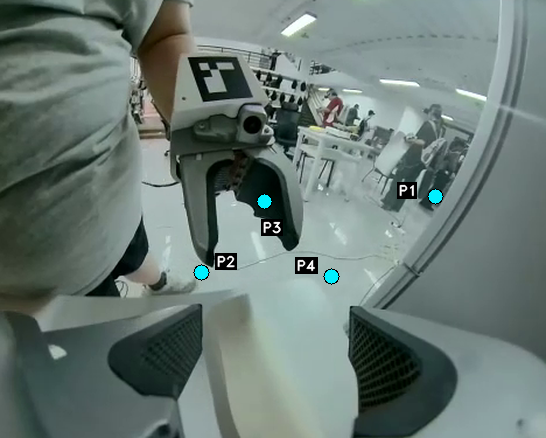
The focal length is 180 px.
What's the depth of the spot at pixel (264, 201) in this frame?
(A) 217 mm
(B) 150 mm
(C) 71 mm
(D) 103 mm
A
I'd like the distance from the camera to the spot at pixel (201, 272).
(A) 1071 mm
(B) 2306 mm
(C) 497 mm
A
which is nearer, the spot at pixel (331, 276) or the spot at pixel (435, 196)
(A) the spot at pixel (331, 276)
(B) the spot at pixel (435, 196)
A
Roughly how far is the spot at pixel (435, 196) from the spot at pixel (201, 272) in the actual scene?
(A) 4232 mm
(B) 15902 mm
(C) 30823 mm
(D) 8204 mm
A
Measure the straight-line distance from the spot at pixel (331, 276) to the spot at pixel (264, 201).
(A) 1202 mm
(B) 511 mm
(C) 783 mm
A
